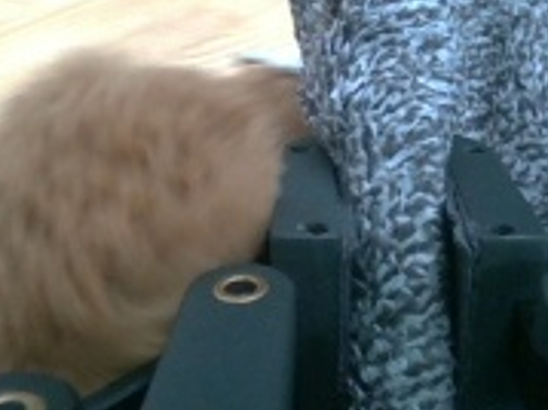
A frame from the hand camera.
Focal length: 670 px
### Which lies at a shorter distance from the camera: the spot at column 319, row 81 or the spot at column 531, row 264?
the spot at column 531, row 264

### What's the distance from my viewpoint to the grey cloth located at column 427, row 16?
9.9 cm

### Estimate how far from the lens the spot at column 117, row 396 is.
7.4 cm

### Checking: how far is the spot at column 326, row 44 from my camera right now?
10.3 cm

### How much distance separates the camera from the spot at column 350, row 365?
8.9 cm

